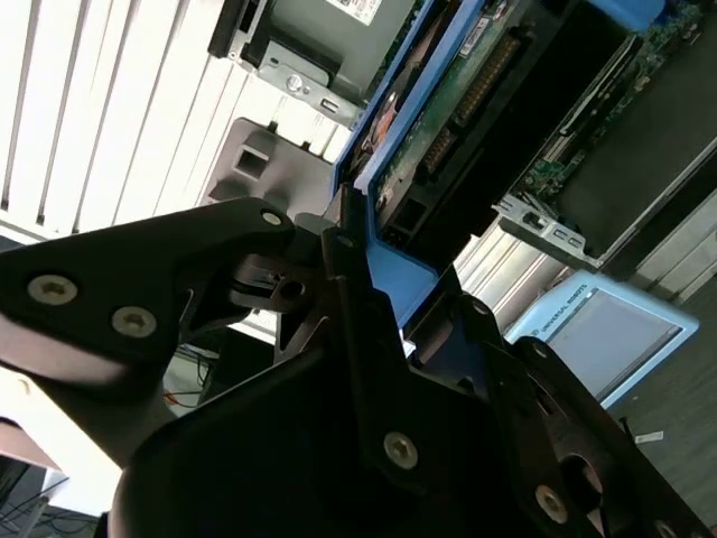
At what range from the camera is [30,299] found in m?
0.063

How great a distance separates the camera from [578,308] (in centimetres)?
54.6

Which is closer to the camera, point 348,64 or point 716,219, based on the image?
point 348,64

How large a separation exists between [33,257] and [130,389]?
0.087ft

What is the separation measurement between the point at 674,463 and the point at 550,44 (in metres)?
2.637

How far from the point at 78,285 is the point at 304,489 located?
4.6cm

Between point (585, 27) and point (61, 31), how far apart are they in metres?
0.489

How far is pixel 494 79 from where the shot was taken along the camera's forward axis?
112 millimetres

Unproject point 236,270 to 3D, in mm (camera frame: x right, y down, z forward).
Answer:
(-28, 1, 102)

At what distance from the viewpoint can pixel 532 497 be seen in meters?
0.069

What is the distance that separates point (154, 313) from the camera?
71mm

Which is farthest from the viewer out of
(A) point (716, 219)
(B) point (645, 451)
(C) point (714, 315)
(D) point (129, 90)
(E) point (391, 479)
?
(B) point (645, 451)

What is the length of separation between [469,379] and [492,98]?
7.1cm

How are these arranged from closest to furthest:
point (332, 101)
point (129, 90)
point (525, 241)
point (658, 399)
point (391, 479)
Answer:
point (391, 479)
point (332, 101)
point (525, 241)
point (129, 90)
point (658, 399)

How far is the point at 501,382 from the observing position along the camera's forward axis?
3.64 inches

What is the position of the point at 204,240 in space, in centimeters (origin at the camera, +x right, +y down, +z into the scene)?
(-3.1, -0.5, 9.1)

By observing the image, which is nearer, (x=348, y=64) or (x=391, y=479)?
(x=391, y=479)

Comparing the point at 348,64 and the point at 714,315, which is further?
the point at 714,315

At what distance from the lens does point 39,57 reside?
1.406 ft

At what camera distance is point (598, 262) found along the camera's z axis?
0.363 meters

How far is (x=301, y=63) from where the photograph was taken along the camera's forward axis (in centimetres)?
28.1

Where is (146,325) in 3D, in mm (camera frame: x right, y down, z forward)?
(-33, 9, 68)

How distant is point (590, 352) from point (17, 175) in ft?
2.411
